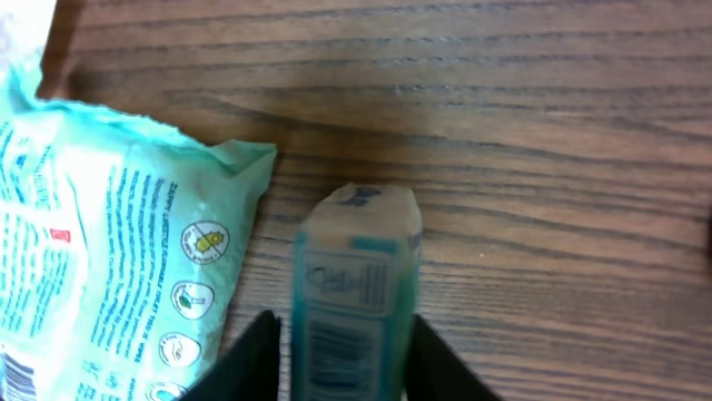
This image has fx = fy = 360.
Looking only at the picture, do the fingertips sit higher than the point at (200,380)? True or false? true
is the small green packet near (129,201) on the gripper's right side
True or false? false
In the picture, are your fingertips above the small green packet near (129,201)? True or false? false
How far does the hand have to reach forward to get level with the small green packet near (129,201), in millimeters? around 12 millimeters
